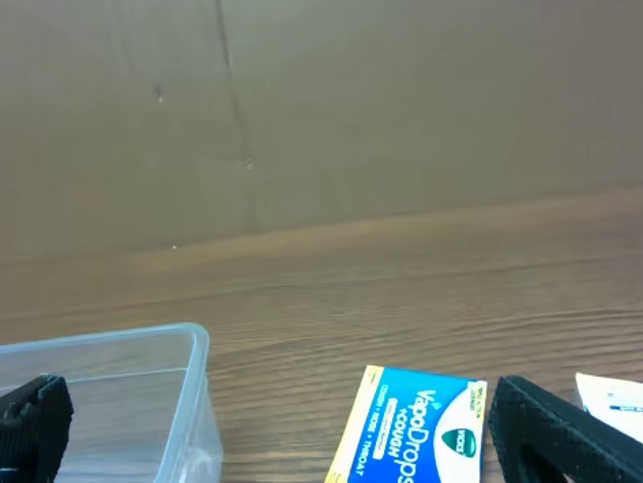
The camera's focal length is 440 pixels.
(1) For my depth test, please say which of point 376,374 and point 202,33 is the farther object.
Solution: Point 202,33.
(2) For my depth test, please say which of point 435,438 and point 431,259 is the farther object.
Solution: Point 431,259.
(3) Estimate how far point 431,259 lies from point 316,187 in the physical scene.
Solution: Around 0.195 m.
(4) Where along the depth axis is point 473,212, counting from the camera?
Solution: Around 0.608 m.
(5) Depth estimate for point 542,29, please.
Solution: Around 0.551 m.
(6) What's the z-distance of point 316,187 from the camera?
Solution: Around 0.622 m.
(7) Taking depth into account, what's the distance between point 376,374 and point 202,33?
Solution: Around 0.456 m.
